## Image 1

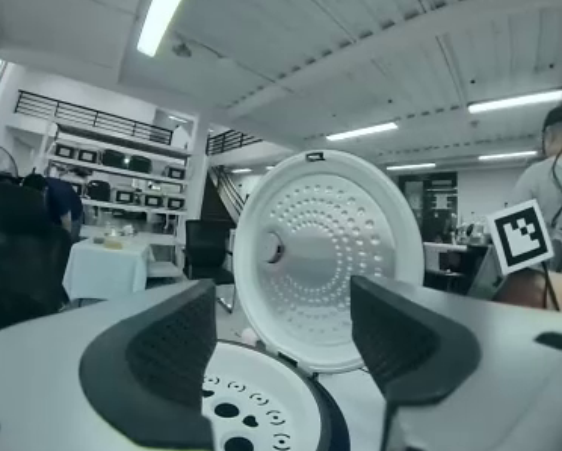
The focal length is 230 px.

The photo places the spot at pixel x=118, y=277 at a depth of 5.9 feet.
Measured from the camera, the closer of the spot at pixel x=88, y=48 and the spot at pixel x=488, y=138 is the spot at pixel x=88, y=48.
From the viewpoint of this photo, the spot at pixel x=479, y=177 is 14.0 feet away.
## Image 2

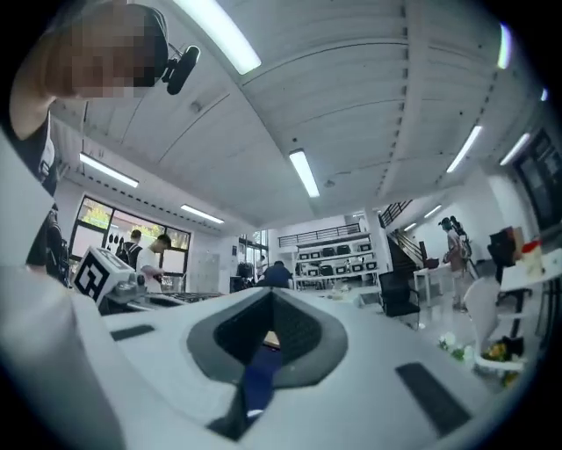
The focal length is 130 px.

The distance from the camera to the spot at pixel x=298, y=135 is 5.2 feet.
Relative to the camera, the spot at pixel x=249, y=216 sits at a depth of 12.7 feet.
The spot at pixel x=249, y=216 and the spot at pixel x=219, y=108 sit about 9.5 feet from each other.
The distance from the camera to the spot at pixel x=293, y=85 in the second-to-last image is 7.8 feet.
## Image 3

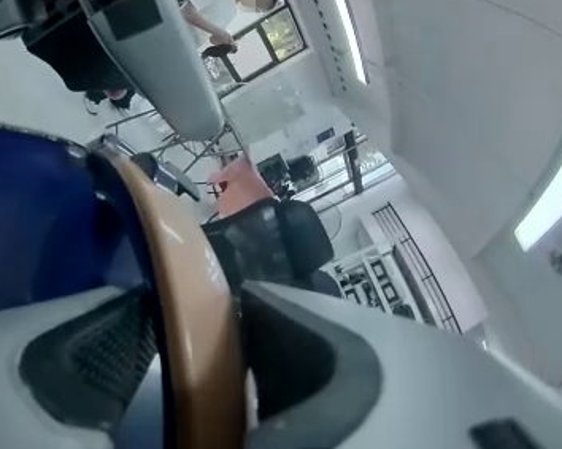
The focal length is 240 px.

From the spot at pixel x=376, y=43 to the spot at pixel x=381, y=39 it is 0.6 feet.
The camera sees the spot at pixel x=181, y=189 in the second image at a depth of 7.3 feet.
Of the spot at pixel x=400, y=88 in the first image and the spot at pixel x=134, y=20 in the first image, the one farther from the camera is the spot at pixel x=400, y=88 in the first image.
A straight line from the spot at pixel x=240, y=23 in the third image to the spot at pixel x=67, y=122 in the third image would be 11.5 feet long.
